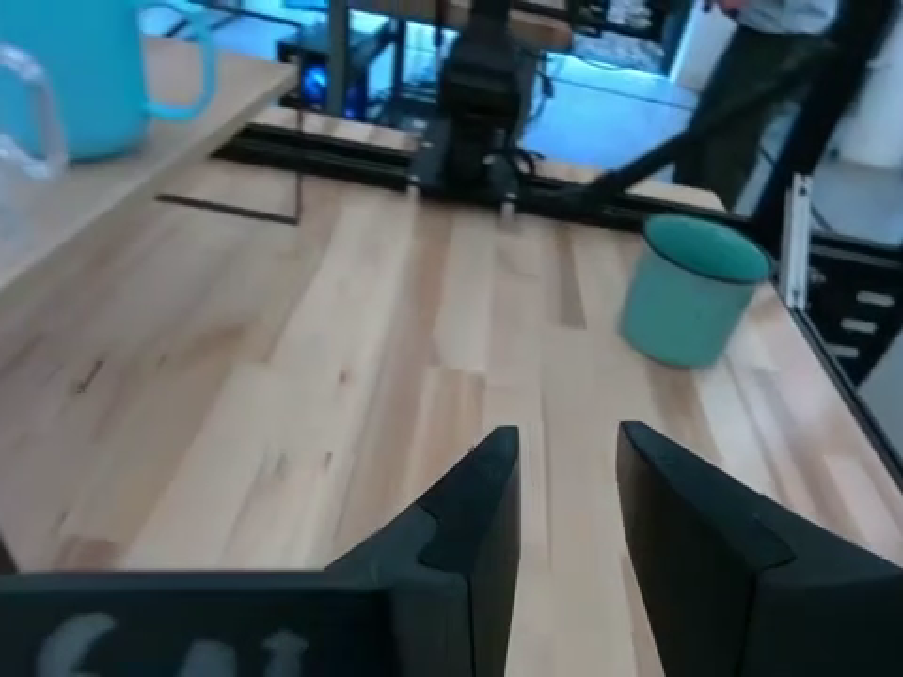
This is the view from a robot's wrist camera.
the teal mug at (698,320) breadth: 0.09 metres
measured depth of the teal mug at (698,320): 0.49 metres
the teal mug at (698,320) maximum length: 0.13 metres
the handle at (179,113) camera depth: 0.32 metres
